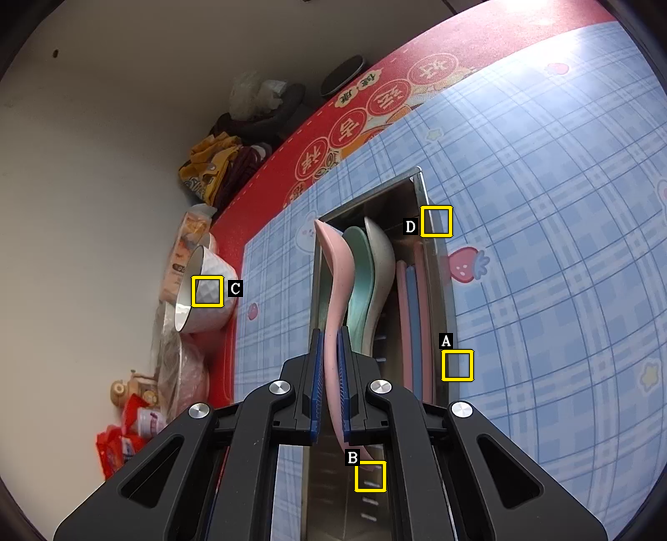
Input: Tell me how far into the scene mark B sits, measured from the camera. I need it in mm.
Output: 140 mm
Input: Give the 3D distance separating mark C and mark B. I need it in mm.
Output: 304 mm
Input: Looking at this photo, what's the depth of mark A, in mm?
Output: 125 mm
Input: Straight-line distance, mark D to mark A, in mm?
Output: 86 mm
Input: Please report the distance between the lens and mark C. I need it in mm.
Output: 334 mm
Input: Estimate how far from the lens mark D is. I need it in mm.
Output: 146 mm
